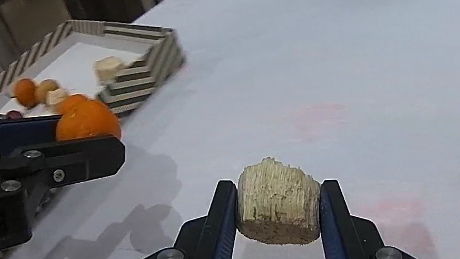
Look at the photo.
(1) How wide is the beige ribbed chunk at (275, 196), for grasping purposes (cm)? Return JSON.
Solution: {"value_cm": 2.7}
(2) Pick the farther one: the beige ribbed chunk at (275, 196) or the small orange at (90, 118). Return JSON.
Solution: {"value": "small orange"}
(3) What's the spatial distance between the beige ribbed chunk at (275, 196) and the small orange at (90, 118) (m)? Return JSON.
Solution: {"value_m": 0.095}
